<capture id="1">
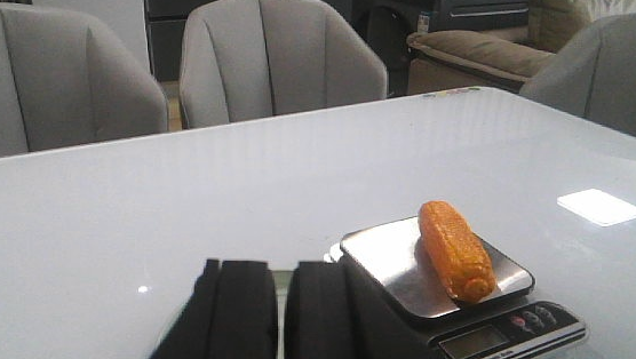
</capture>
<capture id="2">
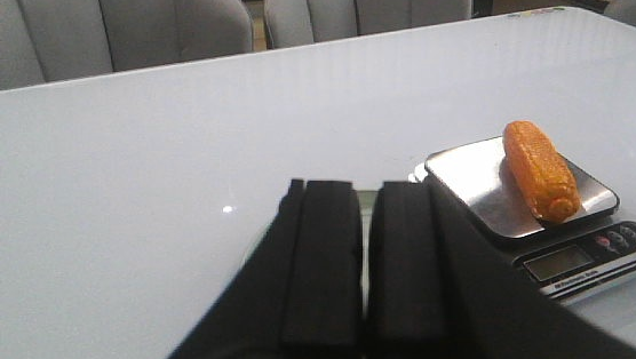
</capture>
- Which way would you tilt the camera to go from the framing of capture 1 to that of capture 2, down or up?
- down
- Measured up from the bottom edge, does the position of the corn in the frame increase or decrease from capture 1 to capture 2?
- increase
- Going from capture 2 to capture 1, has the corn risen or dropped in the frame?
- dropped
